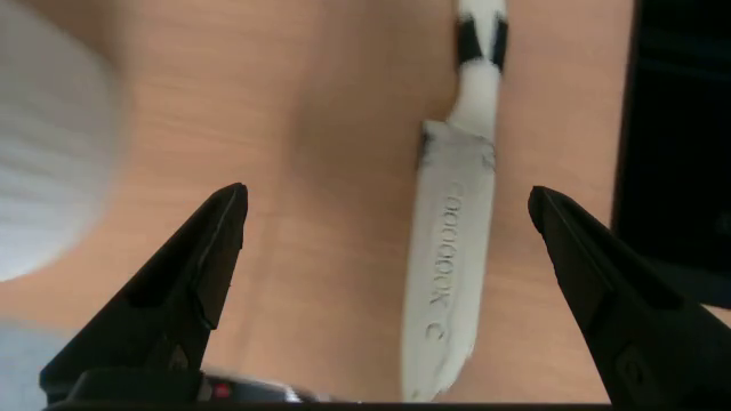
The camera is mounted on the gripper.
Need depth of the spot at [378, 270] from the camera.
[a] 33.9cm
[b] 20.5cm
[b] 20.5cm

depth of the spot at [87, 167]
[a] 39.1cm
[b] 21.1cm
[b] 21.1cm

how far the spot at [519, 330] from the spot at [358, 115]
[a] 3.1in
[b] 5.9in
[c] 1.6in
[b] 5.9in

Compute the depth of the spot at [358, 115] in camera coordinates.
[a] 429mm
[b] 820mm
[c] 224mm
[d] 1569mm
[c] 224mm

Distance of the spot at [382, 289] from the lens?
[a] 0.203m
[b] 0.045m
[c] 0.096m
[a] 0.203m

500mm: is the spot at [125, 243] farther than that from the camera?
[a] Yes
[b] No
[b] No

